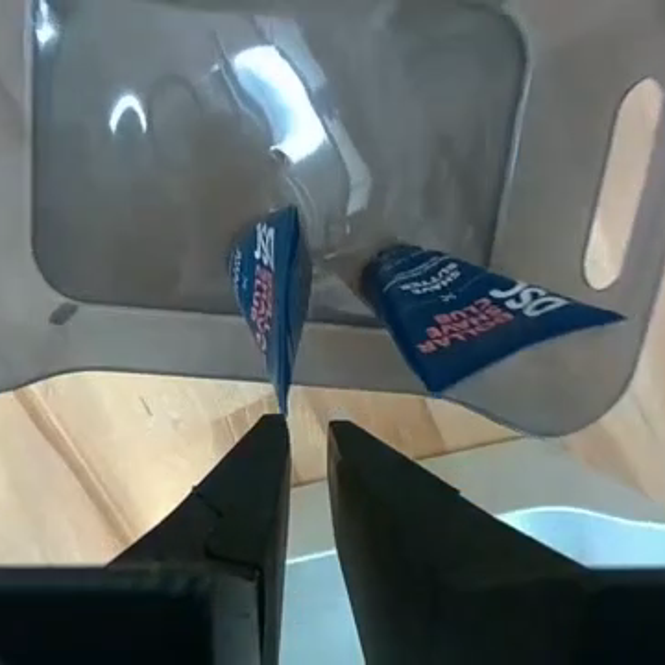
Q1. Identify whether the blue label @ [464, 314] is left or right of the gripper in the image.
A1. I'm going with right.

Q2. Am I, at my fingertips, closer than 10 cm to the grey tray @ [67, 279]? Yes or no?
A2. No.

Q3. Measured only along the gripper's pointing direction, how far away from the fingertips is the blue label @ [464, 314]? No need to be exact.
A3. Something like 5 cm.

